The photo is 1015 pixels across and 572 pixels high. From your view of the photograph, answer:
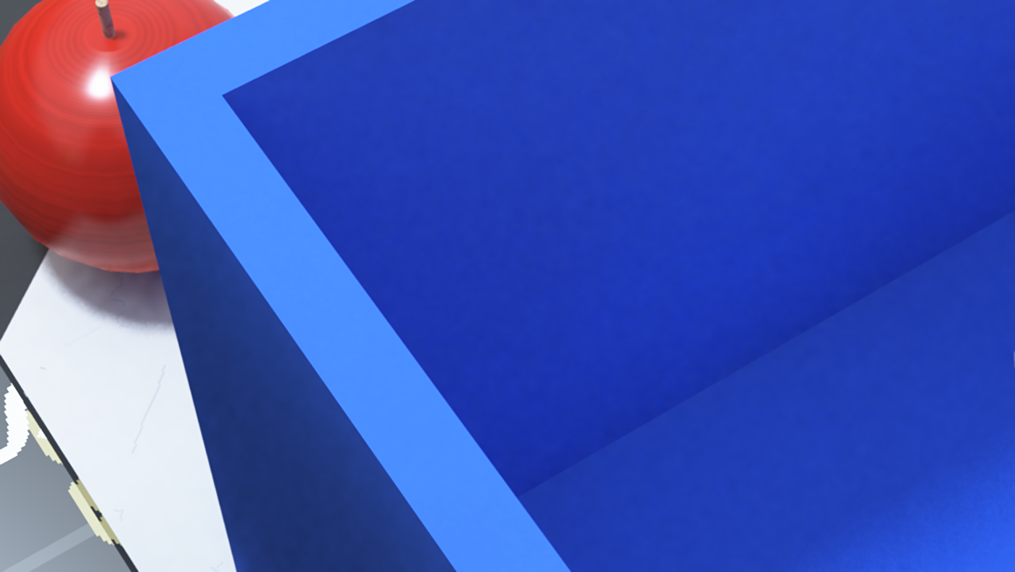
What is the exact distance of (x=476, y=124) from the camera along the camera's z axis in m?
0.356

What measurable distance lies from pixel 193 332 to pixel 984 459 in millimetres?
191

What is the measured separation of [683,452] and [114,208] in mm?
130

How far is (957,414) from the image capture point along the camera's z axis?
476 mm

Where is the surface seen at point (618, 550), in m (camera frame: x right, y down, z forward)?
(0.023, 0.054, 0.460)

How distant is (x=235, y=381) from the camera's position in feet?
1.130

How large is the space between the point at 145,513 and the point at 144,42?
99 mm

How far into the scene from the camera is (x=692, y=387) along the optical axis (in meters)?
0.477

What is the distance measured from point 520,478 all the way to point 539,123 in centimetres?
11.6

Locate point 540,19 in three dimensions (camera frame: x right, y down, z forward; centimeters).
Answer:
(0.5, -4.1, 34.5)

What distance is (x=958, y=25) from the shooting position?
1.394 feet

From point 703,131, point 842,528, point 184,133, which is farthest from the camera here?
point 842,528

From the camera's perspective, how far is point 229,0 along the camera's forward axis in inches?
21.57

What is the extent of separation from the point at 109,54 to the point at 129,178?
0.026 meters

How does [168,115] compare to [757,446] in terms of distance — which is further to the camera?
[757,446]

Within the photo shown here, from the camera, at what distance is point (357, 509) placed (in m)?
0.308

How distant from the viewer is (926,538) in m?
0.460

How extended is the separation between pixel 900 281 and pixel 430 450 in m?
0.236

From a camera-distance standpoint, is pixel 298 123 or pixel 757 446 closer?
pixel 298 123

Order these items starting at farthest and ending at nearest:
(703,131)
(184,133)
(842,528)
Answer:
1. (842,528)
2. (703,131)
3. (184,133)

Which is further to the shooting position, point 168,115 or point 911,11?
point 911,11

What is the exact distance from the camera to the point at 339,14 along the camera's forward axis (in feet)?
1.057

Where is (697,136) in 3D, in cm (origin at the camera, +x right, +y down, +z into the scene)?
(3.4, -2.7, 39.9)
